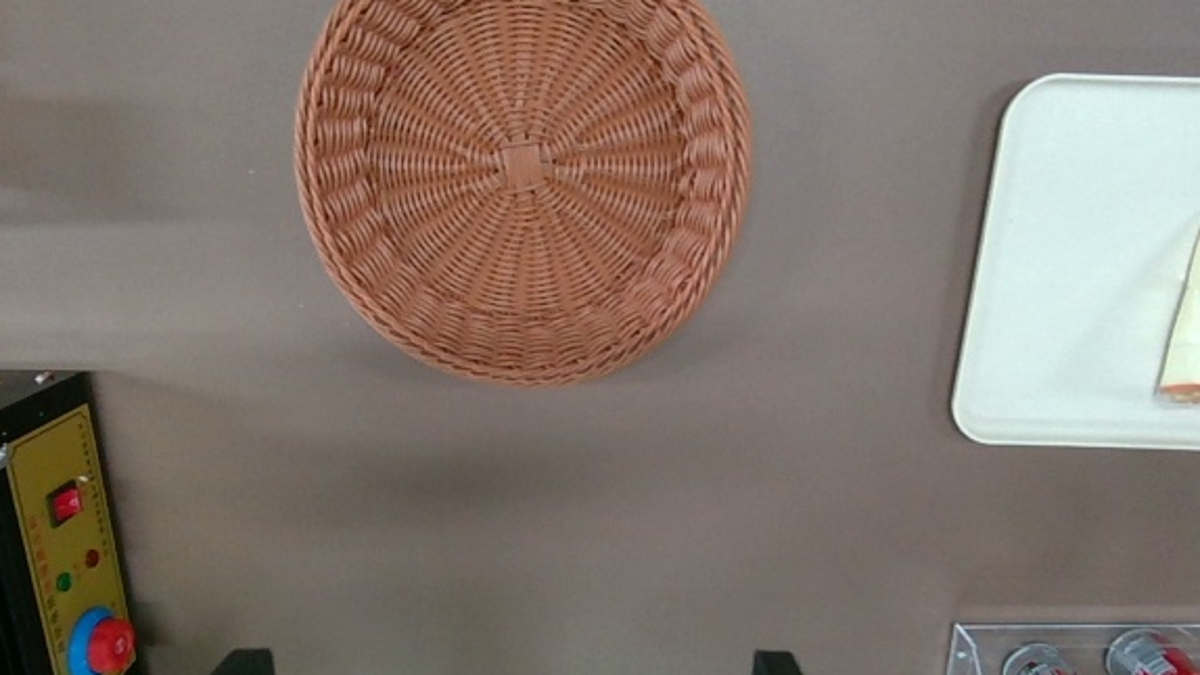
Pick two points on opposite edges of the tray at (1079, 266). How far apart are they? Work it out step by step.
Physical size ≈ 27.0 cm
Edges: (1096, 446), (1106, 76)
Size in pixels = √((1106 − 1096)² + (446 − 76)²) = 370 px
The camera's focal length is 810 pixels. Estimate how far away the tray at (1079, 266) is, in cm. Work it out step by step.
Depth = focal length × physical size / size in pixels = 810 × 27.0 / 370 = 59.1 cm
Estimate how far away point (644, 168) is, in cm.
56.3
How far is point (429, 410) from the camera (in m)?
0.629
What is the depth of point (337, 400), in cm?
62.8
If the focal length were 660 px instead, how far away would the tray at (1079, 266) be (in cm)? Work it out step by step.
Depth = focal length × physical size / size in pixels = 660 × 27.0 / 370 = 48.2 cm
